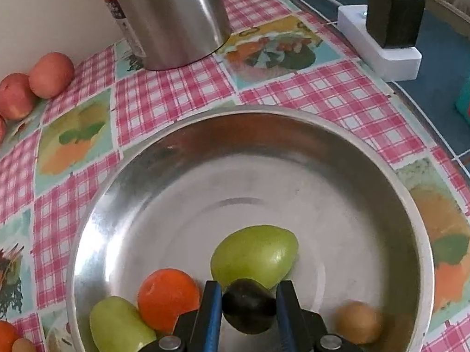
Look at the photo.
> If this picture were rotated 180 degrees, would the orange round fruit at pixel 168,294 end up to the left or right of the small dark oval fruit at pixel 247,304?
right
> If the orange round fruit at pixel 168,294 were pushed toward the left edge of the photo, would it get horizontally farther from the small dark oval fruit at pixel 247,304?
yes
